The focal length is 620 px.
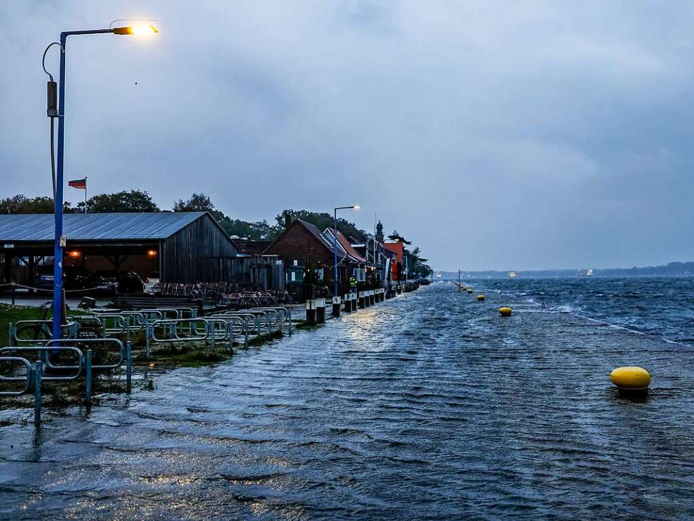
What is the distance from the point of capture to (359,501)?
211 inches

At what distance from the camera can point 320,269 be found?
63719 millimetres

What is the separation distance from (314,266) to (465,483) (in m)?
47.9

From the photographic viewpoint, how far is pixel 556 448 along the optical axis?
23.2 feet

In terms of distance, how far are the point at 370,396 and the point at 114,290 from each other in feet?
99.0

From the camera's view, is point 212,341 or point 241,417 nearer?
point 241,417

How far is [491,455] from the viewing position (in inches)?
266

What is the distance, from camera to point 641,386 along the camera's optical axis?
1085 centimetres

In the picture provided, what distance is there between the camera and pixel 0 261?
137 feet

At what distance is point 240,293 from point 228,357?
60.5 ft

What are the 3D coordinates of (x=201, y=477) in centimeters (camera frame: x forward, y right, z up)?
(594, -140, -207)

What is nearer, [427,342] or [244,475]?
[244,475]

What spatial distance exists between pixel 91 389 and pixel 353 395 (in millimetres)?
4259

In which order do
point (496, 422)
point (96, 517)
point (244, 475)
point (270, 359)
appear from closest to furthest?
point (96, 517), point (244, 475), point (496, 422), point (270, 359)

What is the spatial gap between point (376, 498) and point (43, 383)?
25.2 ft

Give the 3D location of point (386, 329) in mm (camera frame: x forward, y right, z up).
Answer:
(25344, 1610, -2804)

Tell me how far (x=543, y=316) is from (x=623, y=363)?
2275 cm

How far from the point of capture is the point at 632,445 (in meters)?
7.30

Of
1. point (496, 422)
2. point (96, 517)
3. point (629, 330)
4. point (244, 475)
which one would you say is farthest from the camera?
point (629, 330)

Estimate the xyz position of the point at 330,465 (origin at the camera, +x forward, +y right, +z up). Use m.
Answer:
(6.36, -0.17, -2.10)

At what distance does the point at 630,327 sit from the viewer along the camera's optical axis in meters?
31.6

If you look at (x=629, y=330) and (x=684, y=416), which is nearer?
(x=684, y=416)

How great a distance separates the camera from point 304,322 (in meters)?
26.6
